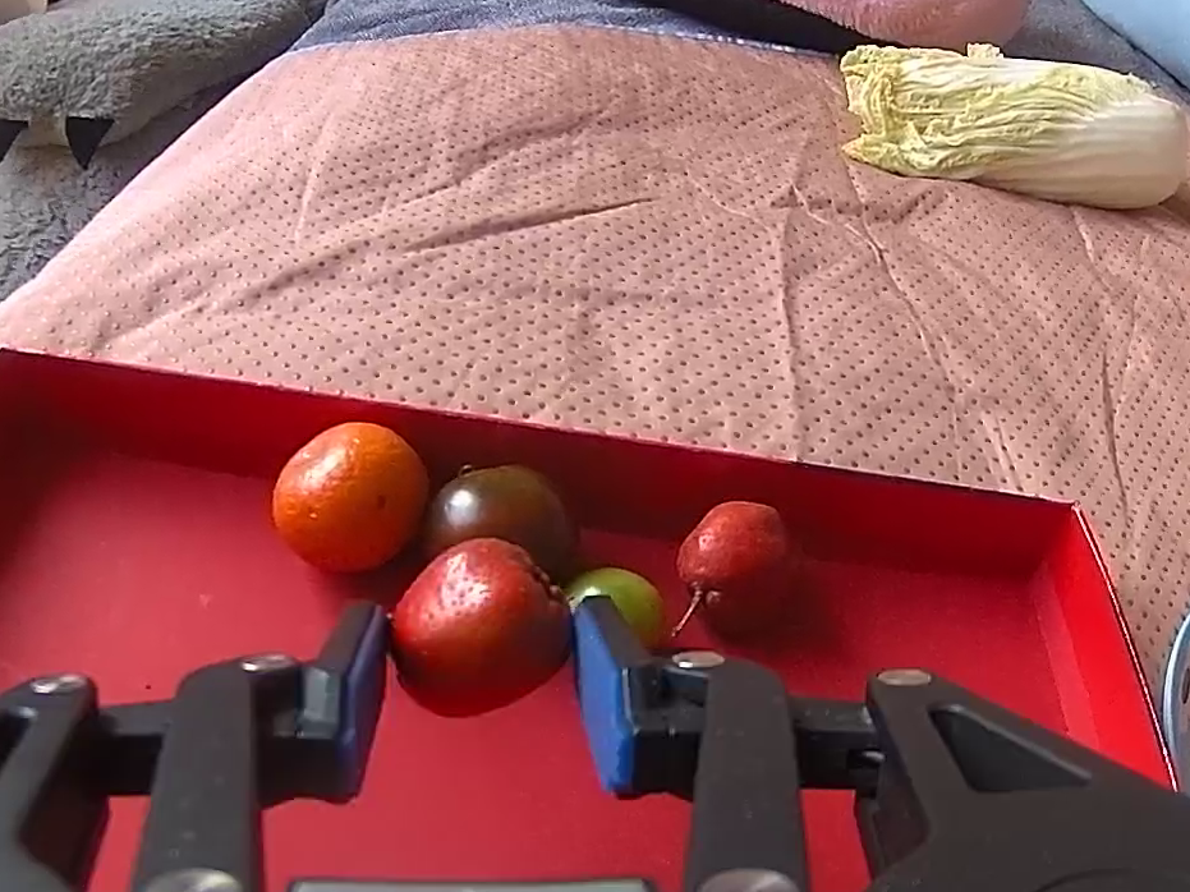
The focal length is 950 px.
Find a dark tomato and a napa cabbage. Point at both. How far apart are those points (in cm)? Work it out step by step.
Dark tomato: pixel (508, 506), depth ≈ 23.2 cm
Napa cabbage: pixel (1015, 129), depth ≈ 42.3 cm
Offset in the image plane ≈ 31.9 cm
Depth offset = 42.3 − 23.2 = 19.1 cm
Distance = √(offset in the image plane² + depth offset²) = √(31.9² + 19.1²) = 37.2 cm
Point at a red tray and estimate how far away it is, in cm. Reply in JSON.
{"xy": [47, 551], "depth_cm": 24.3}
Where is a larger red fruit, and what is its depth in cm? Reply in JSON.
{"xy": [478, 628], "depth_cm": 13.7}
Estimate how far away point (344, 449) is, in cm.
23.7
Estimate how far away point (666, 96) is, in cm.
48.5
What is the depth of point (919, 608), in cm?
24.9
